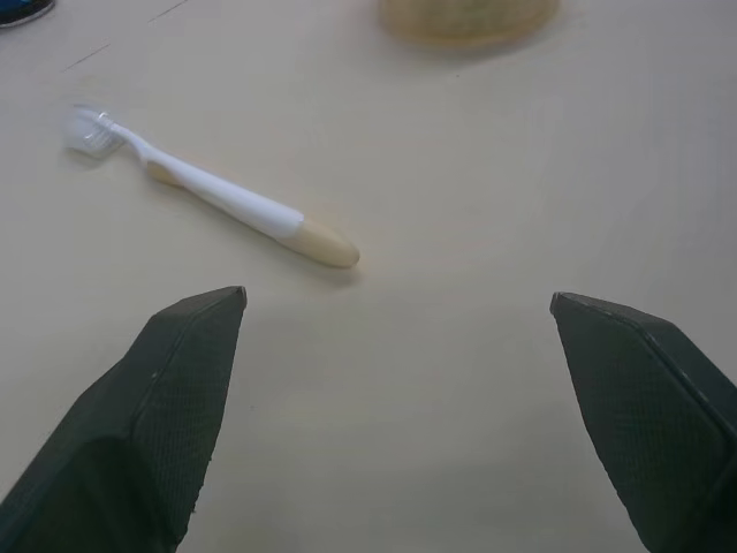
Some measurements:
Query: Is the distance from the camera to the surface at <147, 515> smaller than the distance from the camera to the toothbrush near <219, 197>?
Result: yes
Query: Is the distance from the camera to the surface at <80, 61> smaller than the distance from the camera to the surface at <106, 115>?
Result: no
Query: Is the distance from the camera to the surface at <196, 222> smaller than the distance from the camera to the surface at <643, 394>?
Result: no
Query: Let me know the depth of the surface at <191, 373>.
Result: approx. 7.0 centimetres
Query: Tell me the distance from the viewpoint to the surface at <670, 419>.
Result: approx. 6.3 centimetres
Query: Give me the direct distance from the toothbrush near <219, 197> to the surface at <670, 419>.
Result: approx. 15.1 centimetres
